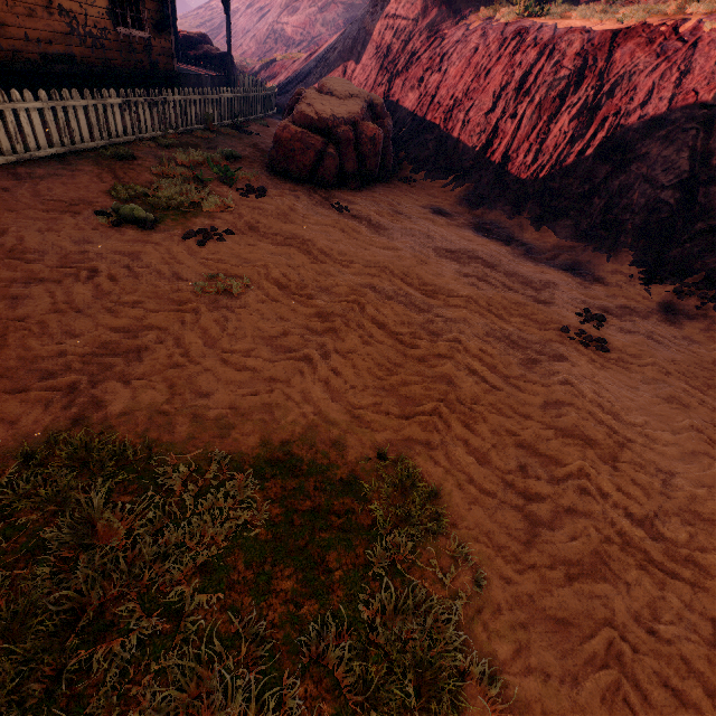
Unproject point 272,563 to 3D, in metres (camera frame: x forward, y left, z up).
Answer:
(2.17, 0.52, -1.25)

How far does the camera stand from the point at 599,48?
9266 mm

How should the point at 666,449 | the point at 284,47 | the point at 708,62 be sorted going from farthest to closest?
the point at 284,47, the point at 708,62, the point at 666,449

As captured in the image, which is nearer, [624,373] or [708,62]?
[624,373]

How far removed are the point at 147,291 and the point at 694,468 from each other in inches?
237

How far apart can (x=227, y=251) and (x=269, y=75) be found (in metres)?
26.7

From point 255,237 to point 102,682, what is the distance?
531 centimetres

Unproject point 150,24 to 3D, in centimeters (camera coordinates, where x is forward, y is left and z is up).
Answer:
(1101, 638, 1027)

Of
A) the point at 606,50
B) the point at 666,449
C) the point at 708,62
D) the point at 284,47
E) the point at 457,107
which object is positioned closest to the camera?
the point at 666,449

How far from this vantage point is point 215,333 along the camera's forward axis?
12.1ft

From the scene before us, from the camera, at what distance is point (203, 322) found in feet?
12.4

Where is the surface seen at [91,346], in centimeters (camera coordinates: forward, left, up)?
(324, 241, 11)

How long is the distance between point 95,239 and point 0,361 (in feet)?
7.91

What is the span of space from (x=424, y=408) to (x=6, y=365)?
3562 millimetres

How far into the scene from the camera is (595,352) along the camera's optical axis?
509cm

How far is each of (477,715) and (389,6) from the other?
2136 centimetres

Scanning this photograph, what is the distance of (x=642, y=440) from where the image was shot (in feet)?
12.3

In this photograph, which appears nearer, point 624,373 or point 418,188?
point 624,373

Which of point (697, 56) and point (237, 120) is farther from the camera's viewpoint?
point (237, 120)

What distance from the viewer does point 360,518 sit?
250cm

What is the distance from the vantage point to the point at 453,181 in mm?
10758

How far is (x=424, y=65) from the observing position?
527 inches

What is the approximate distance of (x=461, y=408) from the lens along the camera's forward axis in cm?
357
